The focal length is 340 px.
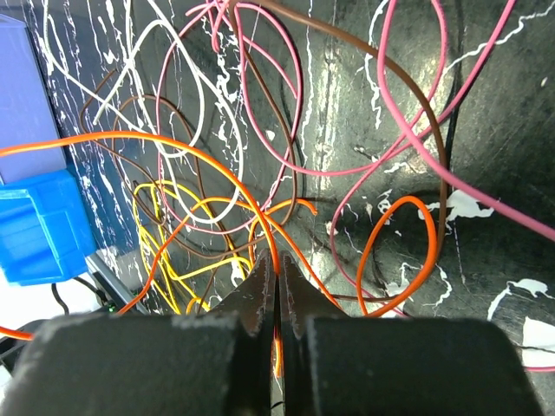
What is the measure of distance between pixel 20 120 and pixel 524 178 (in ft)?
1.525

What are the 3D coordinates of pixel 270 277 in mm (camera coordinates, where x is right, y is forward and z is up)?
(-3, 107, -21)

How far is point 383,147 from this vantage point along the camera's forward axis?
0.113 metres

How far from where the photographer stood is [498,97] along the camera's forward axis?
8.6 centimetres

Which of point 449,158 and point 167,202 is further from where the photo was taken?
point 167,202

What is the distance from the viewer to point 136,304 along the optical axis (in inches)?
18.75

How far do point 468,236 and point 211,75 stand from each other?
0.132 meters

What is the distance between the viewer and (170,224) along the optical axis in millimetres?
271

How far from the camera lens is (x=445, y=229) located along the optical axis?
0.109m

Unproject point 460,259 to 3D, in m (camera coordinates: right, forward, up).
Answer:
(0.058, 0.109, -0.015)

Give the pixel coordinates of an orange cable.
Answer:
[208, 160]

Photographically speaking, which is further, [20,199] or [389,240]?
[20,199]

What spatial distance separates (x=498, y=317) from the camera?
4.21 inches

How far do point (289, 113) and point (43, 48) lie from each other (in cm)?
33.5

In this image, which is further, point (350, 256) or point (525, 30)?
point (350, 256)

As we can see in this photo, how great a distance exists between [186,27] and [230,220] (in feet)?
0.338

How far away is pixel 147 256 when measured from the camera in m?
0.341

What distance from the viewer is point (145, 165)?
0.262 m
